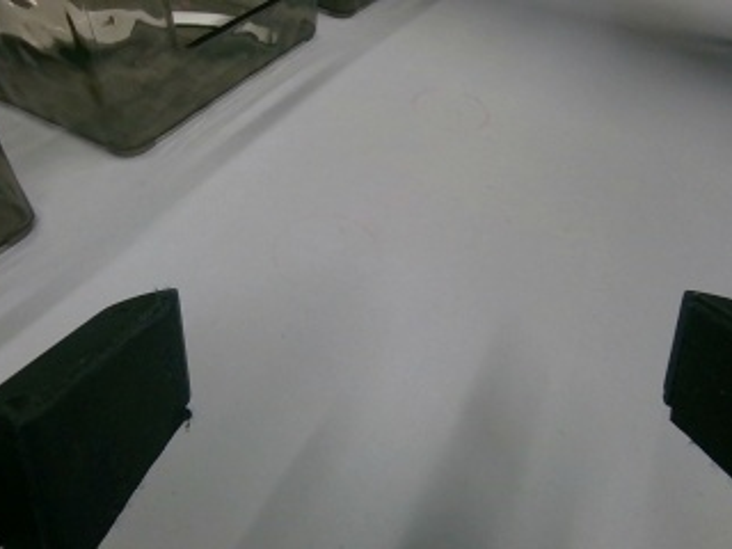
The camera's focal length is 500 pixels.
Find out if the spot at column 714, row 435 is farther than 30 mm from the camera
Yep
How far is the spot at column 161, row 321 to the spot at column 634, row 56 (mm)? Use a full sentence.
The actual distance between the spot at column 161, row 321 and the spot at column 634, row 56 is close to 362 mm.
In this picture, how far from the camera is the spot at column 536, row 522 (mm)? Use a full sentence.
The camera depth at the spot at column 536, row 522 is 130 mm.
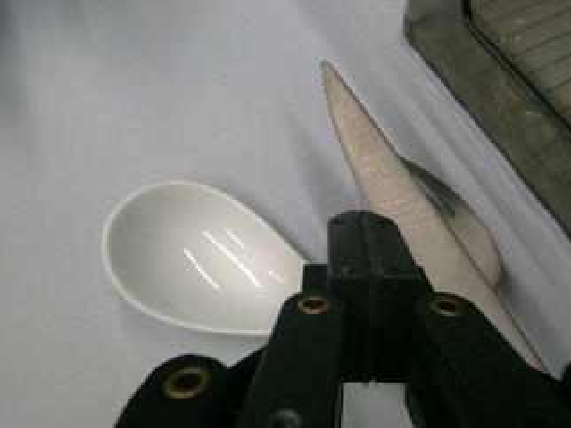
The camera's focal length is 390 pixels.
Find out if the spot at column 543, row 220 is farther than 200 mm from the camera
Nope
How far is the spot at column 327, row 132 to the spot at column 2, row 200 (mm)? Use a full sentence.
The actual distance between the spot at column 327, row 132 and the spot at column 2, row 200 is close to 125 mm.
In this picture, how far from the camera is the spot at column 327, row 132 (mm)? Use a full sentence.
The camera depth at the spot at column 327, row 132 is 147 mm.
